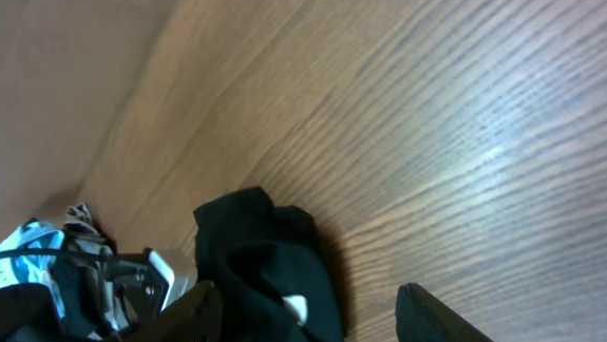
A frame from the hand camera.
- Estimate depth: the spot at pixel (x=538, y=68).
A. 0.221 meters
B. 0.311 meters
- A
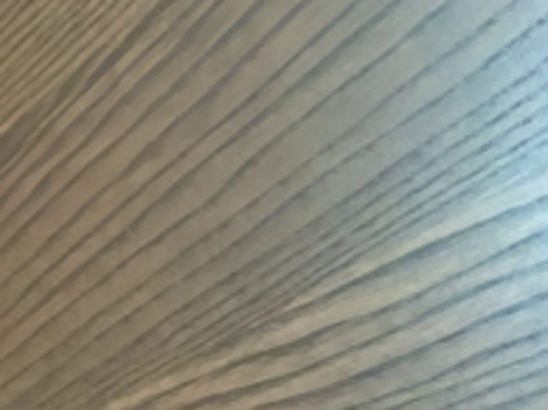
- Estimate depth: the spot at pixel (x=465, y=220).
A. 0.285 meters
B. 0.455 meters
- A
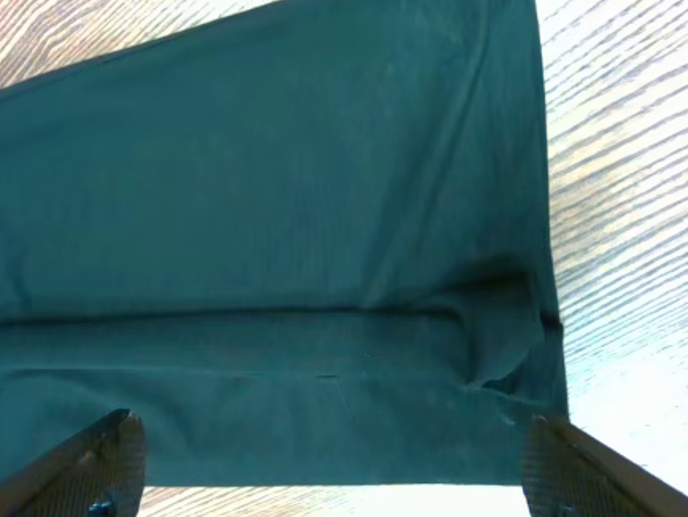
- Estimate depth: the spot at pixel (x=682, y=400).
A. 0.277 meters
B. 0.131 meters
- A
